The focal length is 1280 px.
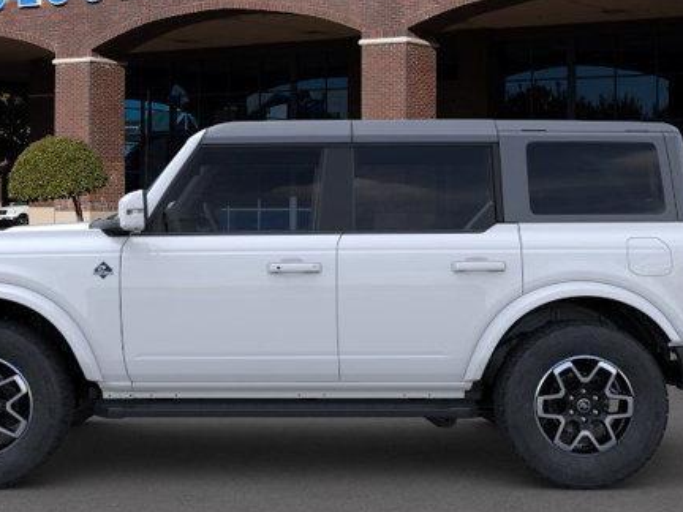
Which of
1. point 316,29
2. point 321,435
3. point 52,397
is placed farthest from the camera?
point 316,29

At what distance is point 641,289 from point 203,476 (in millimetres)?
2811

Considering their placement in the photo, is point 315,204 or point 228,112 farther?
point 228,112

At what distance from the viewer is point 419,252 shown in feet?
24.1

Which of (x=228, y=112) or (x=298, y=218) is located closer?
(x=298, y=218)

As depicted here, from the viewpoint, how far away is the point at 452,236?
740 cm

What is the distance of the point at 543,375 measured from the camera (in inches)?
286

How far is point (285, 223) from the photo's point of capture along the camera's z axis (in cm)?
747

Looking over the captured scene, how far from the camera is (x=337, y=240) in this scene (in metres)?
7.37

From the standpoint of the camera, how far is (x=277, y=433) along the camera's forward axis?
30.2 feet

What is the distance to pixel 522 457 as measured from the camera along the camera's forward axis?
24.0 feet

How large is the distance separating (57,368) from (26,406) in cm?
28

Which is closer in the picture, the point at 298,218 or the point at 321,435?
the point at 298,218

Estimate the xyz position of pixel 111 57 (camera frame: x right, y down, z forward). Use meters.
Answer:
(-6.36, -5.49, 35.02)

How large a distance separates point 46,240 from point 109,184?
27.9 m

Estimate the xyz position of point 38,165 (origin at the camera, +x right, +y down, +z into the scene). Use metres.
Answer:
(-7.67, -2.30, 32.11)

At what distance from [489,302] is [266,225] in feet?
4.48

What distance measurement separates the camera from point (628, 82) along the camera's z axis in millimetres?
36712

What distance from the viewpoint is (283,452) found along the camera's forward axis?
850 centimetres

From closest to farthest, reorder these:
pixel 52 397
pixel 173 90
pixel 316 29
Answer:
pixel 52 397, pixel 316 29, pixel 173 90

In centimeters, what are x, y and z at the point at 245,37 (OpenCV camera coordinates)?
(-305, -699, 4054)

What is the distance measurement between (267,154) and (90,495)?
220 cm

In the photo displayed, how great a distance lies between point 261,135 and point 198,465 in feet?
7.04
